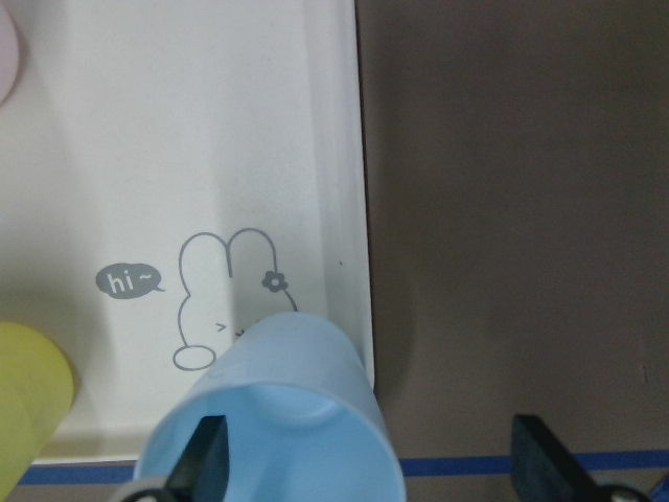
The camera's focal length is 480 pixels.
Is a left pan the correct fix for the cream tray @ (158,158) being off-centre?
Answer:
yes
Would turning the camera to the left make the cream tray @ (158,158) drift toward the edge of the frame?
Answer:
no
